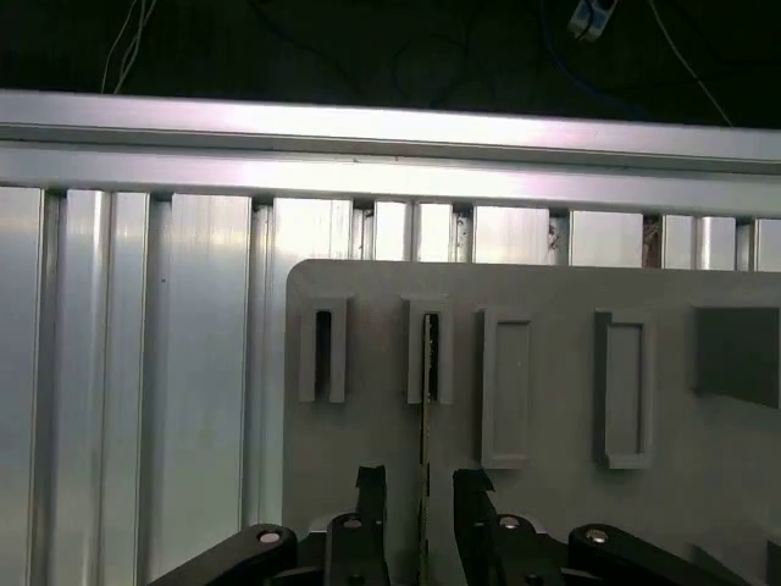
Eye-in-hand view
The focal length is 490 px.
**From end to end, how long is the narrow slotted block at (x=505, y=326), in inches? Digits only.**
2.3

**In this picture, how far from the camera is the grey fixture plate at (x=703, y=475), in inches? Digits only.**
7.5

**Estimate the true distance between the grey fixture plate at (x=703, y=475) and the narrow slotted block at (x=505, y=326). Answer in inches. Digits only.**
4.0

